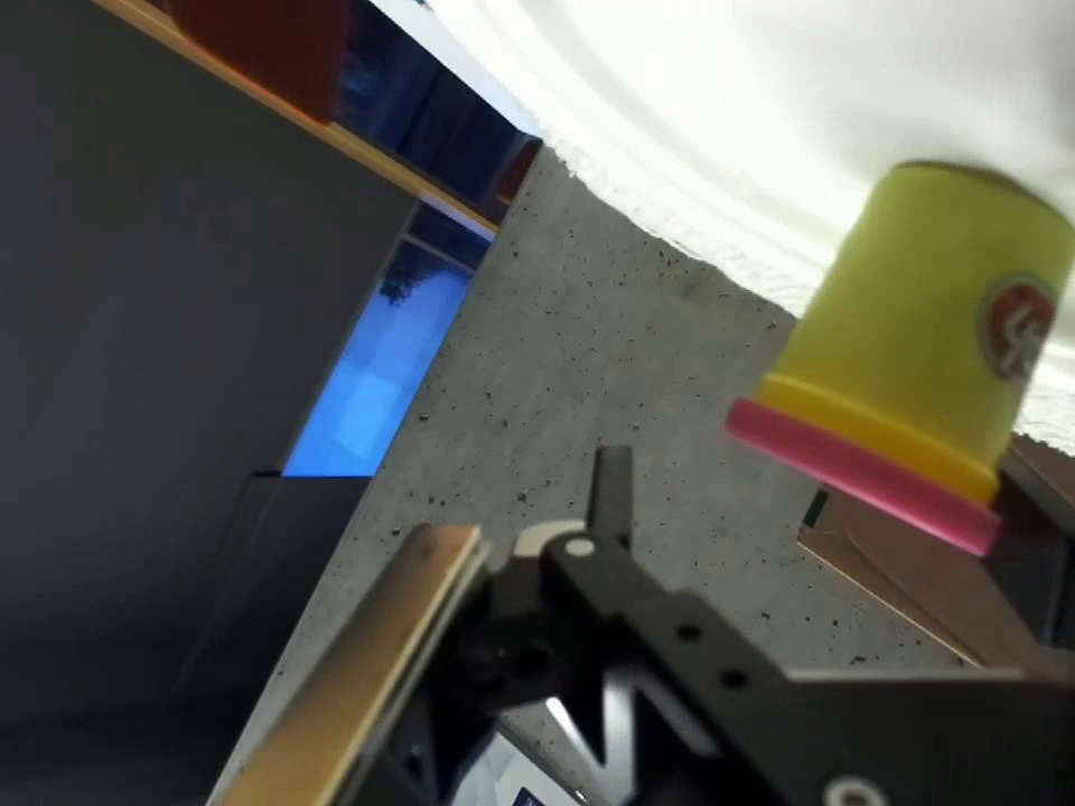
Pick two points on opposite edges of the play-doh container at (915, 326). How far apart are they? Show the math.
Real size ≈ 5.8 cm
Opposite edges: (852, 495), (1005, 178)
Size in pixels = √((1005 - 852)² + (495 - 178)²) = 352 px
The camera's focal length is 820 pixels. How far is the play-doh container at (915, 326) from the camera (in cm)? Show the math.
Depth = focal length × real size / size in pixels = 820 × 5.8 / 352 = 13.5 cm
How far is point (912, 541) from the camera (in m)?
0.450
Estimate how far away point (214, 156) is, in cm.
226.6
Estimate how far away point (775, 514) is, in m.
0.789
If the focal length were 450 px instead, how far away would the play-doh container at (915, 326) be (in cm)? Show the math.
Depth = focal length × real size / size in pixels = 450 × 5.8 / 352 = 7.4 cm
